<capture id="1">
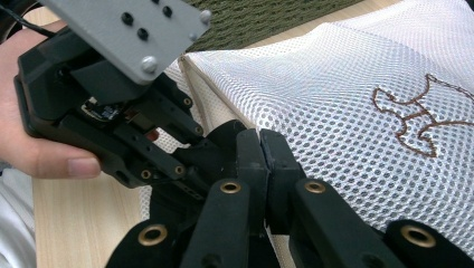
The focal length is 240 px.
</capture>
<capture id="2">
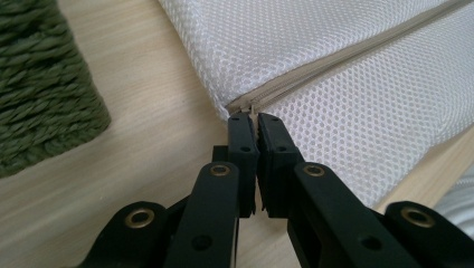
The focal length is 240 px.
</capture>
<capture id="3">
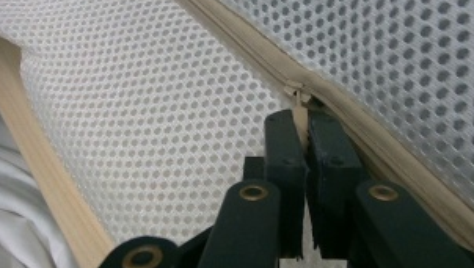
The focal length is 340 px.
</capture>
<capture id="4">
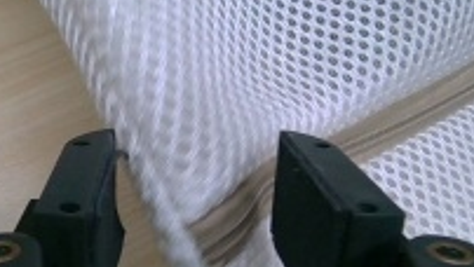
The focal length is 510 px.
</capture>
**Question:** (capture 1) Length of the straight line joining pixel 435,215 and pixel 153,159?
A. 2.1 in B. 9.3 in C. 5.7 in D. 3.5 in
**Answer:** C

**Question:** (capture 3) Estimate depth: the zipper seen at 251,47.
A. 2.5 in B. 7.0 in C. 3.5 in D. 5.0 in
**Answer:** D

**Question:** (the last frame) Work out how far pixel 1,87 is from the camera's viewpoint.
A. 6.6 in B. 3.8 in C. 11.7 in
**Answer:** A

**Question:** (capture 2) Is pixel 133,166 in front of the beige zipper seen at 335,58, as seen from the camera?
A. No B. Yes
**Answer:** B

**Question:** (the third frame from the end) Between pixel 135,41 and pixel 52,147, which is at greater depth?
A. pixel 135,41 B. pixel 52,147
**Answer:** A

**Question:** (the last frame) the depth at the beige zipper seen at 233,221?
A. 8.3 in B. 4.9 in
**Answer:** B

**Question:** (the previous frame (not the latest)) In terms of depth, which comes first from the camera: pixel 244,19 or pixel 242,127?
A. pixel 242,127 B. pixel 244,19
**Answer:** A

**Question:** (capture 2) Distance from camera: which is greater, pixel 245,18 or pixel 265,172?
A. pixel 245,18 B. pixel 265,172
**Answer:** A

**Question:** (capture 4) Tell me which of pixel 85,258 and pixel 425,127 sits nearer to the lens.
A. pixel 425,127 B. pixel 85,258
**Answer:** B

